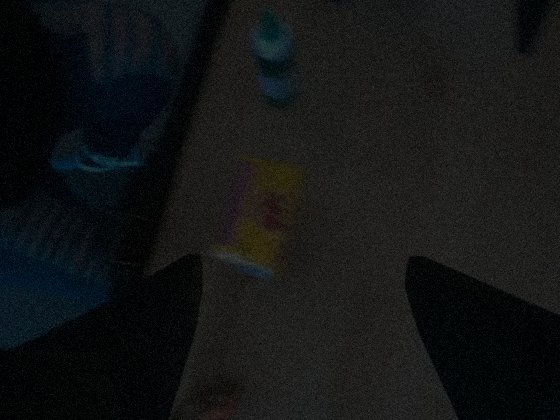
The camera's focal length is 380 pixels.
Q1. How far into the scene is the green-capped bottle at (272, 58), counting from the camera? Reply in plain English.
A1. The green-capped bottle at (272, 58) has a depth from the camera of 29.3 centimetres.

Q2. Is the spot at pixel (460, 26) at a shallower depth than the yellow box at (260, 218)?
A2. No

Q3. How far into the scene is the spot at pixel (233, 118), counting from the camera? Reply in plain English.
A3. From where the picture was taken, the spot at pixel (233, 118) is about 37.9 centimetres away.

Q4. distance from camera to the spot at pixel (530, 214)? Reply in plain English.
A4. From where the picture was taken, the spot at pixel (530, 214) is about 34.1 centimetres away.

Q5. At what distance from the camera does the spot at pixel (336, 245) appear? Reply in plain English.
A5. From the viewpoint of this photo, the spot at pixel (336, 245) is 34.8 centimetres away.

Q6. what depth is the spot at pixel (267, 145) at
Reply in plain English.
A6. From the lens, the spot at pixel (267, 145) is about 37.1 centimetres away.

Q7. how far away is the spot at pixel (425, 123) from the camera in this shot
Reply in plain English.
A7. Along the camera's viewing axis, the spot at pixel (425, 123) is 36.3 centimetres out.

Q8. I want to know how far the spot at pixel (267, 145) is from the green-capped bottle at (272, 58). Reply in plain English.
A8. In the real scene, the spot at pixel (267, 145) and the green-capped bottle at (272, 58) are separated by 9.5 centimetres, point to point.

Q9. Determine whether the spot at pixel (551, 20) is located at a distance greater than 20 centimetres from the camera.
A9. Yes

